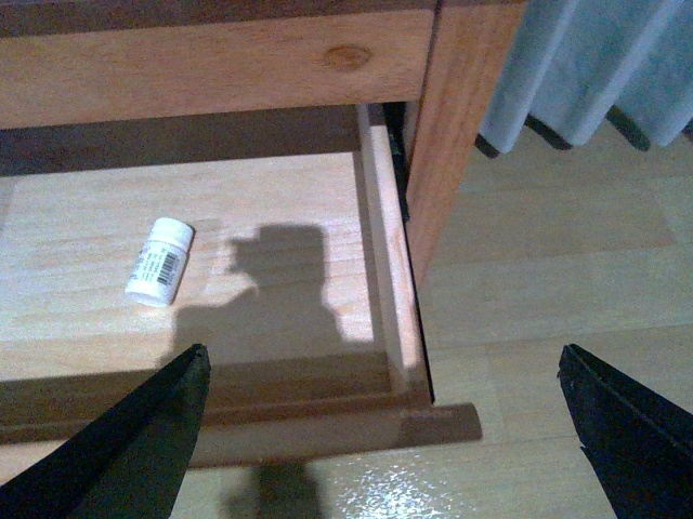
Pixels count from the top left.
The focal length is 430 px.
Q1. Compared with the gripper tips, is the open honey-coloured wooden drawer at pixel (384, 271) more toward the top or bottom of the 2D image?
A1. The open honey-coloured wooden drawer at pixel (384, 271) is nearer the top of the 2D image than the gripper tips.

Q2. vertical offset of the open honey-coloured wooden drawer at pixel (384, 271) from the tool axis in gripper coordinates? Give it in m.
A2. The TCP, moving up or down in the gripper's own frame to center on the open honey-coloured wooden drawer at pixel (384, 271), needs to go 0.06 m down.

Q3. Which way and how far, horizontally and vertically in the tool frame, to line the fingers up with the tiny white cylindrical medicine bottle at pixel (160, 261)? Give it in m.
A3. In the gripper's frame, pointing the fingers straight at the tiny white cylindrical medicine bottle at pixel (160, 261) calls for a shift of 0.13 m to the left and 0.07 m down.

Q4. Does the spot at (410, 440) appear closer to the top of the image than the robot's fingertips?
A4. No.

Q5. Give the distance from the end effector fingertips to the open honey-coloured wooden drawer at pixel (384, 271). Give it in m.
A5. The fingertips are 0.15 m from the open honey-coloured wooden drawer at pixel (384, 271).

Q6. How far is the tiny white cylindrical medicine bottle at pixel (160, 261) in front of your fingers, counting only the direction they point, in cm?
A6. Approximately 17 cm.

